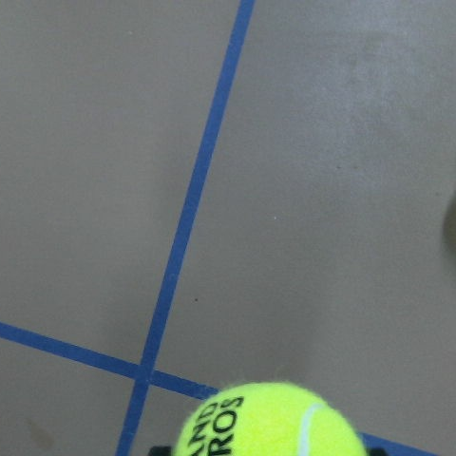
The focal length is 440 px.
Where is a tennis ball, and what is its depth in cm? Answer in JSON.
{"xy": [253, 418], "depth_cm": 13.5}
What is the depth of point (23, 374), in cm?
30.4
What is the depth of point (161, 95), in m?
0.311
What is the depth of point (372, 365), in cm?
28.3
